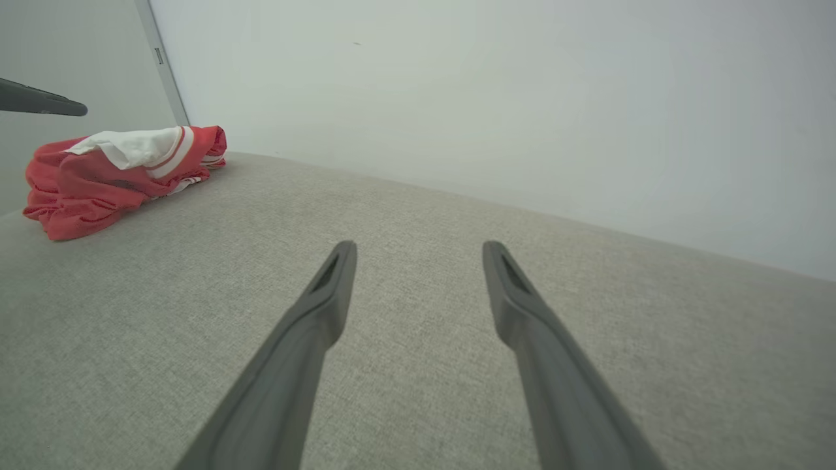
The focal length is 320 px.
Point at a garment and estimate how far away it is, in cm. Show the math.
Pixel: (96, 173)
Edge pixels: (115, 132), (131, 209)
Apparent size = √((131 − 115)² + (209 − 132)²) = 79 px
Actual size ≈ 7.6 cm
Distance = focal length × actual size / apparent size = 320 × 7.6 / 79 = 30.8 cm
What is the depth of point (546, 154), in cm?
46.2
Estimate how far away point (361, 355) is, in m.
0.179
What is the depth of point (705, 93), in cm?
35.0
